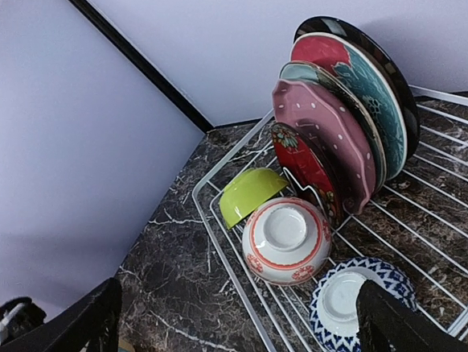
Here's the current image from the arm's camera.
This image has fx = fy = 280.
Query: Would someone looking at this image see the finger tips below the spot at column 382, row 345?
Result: no
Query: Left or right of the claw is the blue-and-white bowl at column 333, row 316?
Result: right
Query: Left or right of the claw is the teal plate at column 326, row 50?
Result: right
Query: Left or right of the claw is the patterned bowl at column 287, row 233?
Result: right
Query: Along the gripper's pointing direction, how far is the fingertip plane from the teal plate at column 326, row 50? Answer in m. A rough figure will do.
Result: 0.26 m
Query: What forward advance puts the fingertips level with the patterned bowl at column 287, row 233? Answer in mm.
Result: 158 mm
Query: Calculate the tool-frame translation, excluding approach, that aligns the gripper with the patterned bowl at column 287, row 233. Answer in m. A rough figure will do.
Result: 0.05 m right, 0.10 m down
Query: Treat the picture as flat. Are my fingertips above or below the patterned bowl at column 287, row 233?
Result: below
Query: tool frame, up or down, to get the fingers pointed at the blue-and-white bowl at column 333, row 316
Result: down
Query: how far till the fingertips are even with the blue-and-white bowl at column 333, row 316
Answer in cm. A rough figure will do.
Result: 7 cm
